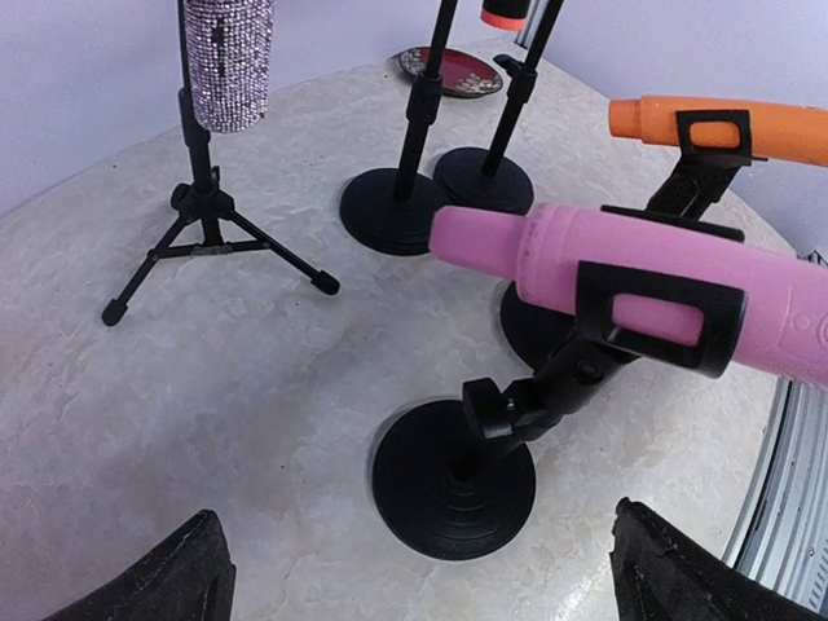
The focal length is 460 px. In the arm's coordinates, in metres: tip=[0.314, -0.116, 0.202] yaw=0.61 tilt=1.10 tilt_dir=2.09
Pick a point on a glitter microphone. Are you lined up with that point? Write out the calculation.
Glitter microphone: pixel (228, 32)
Spot straight below the gripper: (363, 579)
Offset right in the picture ~ -0.081 m
Offset up in the picture ~ 0.159 m
Picture right, in the arm's axes = (cos(yaw), sin(yaw)) = (cos(0.61), sin(0.61)) = (0.820, 0.573)
Picture up, in the arm's axes = (-sin(yaw), cos(yaw)) = (-0.573, 0.820)
Move = offset right * picture right + offset up * picture up = -0.081 * (0.820, 0.573) + 0.159 * (-0.573, 0.820) = (-0.158, 0.084) m
Goal = tip + move = (0.314, -0.116) + (-0.158, 0.084) = (0.156, -0.032) m
Length of the move = sqrt((-0.158)**2 + 0.084**2) = 0.179 m
Lined up (within 0.02 m)? 0.179 >= 0.02, so no
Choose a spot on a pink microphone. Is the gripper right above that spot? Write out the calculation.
Pink microphone: pixel (538, 251)
Spot straight below the gripper: (363, 579)
Offset right in the picture ~ 0.028 m
Offset up in the picture ~ 0.068 m
Picture right, in the arm's axes = (cos(yaw), sin(yaw)) = (cos(0.61), sin(0.61)) = (0.820, 0.573)
Picture up, in the arm's axes = (-sin(yaw), cos(yaw)) = (-0.573, 0.820)
Move = offset right * picture right + offset up * picture up = 0.028 * (0.820, 0.573) + 0.068 * (-0.573, 0.820) = (-0.016, 0.072) m
Goal = tip + move = (0.314, -0.116) + (-0.016, 0.072) = (0.298, -0.044) m
Length of the move = sqrt((-0.016)**2 + 0.072**2) = 0.074 m
Lined up (within 0.02 m)? 0.074 >= 0.02, so no
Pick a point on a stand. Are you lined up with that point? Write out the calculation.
Stand: pixel (199, 201)
Spot straight below the gripper: (363, 579)
Offset right in the picture ~ -0.137 m
Offset up in the picture ~ 0.228 m
Picture right, in the arm's axes = (cos(yaw), sin(yaw)) = (cos(0.61), sin(0.61)) = (0.820, 0.573)
Picture up, in the arm's axes = (-sin(yaw), cos(yaw)) = (-0.573, 0.820)
Move = offset right * picture right + offset up * picture up = -0.137 * (0.820, 0.573) + 0.228 * (-0.573, 0.820) = (-0.243, 0.108) m
Goal = tip + move = (0.314, -0.116) + (-0.243, 0.108) = (0.071, -0.008) m
Length of the move = sqrt((-0.243)**2 + 0.108**2) = 0.266 m
Lined up (within 0.02 m)? 0.266 >= 0.02, so no
